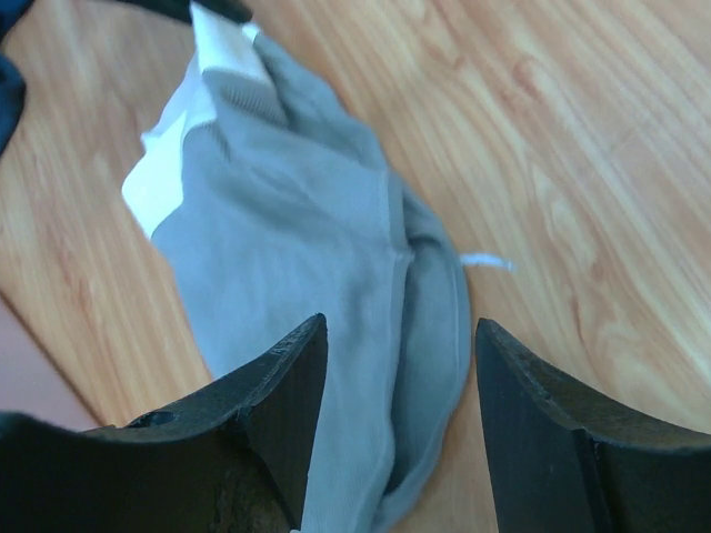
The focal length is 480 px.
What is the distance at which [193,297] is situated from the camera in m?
0.247

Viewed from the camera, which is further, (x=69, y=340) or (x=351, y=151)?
(x=69, y=340)

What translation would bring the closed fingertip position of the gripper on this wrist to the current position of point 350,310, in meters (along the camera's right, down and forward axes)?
(-0.016, -0.001, 0.047)

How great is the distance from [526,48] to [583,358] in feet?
0.359

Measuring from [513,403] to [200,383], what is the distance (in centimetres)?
21.7

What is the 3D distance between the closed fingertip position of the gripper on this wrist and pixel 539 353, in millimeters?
53

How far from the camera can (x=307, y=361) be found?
0.375 feet

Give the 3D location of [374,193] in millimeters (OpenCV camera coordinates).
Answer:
(8, -27, 181)

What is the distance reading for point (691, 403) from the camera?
0.441 feet

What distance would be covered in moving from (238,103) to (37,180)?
0.869ft

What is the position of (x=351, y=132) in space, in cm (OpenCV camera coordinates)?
(-0.1, -5.5, 20.0)

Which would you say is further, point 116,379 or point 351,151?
point 116,379

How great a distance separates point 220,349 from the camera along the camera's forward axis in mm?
235

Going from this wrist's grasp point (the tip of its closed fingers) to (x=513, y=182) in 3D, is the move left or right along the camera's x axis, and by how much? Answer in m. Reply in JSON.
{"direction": "right", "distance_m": 0.042}

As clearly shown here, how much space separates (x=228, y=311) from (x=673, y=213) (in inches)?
7.32

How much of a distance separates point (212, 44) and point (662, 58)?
0.157 m

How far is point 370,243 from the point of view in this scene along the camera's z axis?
186mm

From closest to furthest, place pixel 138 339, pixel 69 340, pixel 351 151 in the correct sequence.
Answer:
pixel 351 151 → pixel 138 339 → pixel 69 340

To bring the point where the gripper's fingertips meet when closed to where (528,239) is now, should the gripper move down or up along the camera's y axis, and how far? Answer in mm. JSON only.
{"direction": "up", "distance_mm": 29}

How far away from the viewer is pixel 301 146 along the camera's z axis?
0.642ft

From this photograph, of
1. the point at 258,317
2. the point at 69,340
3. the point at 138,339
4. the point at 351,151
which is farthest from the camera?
the point at 69,340

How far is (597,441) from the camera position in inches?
2.26

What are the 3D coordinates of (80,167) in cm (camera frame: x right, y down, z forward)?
(-18.6, -6.8, 34.6)

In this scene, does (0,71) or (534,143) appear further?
(0,71)

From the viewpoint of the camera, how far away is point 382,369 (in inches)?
7.53

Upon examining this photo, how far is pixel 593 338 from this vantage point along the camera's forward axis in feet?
0.497

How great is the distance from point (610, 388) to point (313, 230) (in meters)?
0.125
